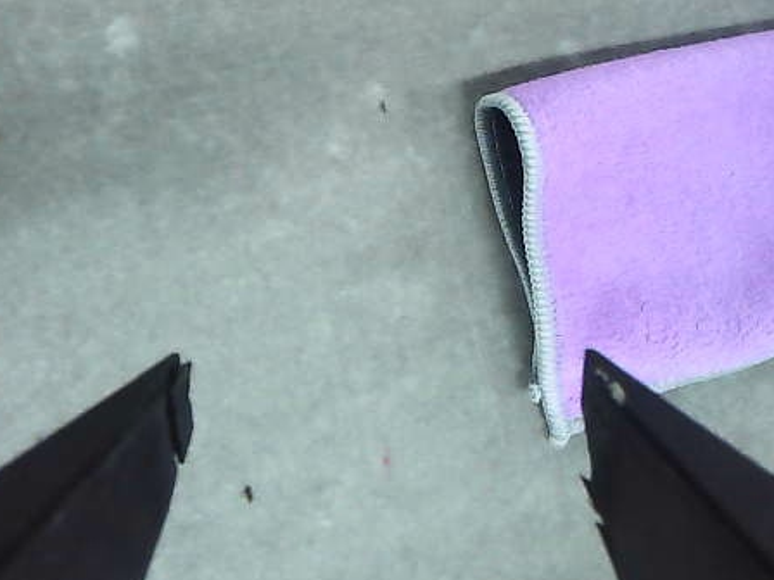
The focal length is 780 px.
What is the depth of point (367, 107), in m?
0.252
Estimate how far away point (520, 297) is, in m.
0.268
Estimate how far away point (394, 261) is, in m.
0.254
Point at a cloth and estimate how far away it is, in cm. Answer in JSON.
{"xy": [705, 201], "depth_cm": 28.0}
